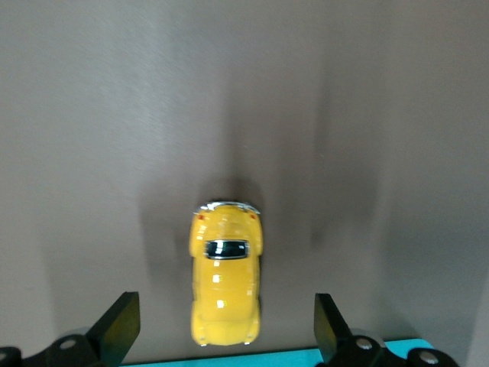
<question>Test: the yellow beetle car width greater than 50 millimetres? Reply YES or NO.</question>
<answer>NO.</answer>
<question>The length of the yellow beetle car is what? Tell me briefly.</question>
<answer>95 millimetres.</answer>
